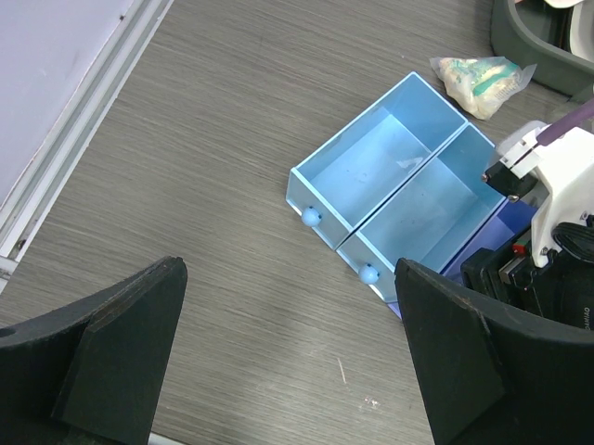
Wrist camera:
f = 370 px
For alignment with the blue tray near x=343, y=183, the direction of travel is right.
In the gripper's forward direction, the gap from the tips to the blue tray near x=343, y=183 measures 20cm.
